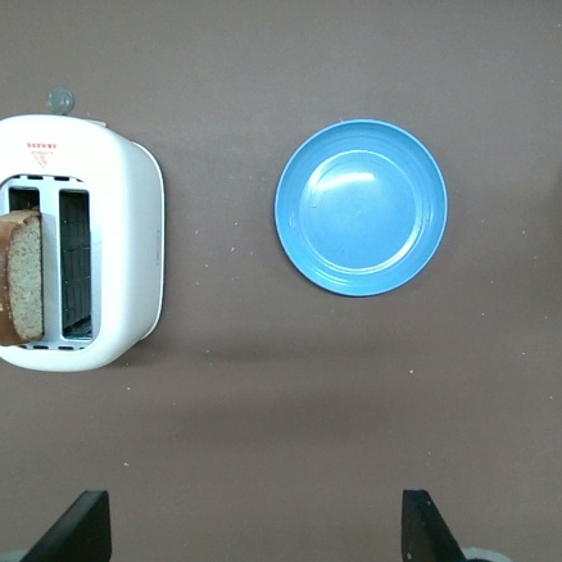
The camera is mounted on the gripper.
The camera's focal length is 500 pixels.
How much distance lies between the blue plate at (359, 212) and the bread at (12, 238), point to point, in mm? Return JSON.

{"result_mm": 369}

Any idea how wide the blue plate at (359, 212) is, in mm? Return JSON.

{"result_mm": 197}

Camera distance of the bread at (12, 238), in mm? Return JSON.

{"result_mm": 371}

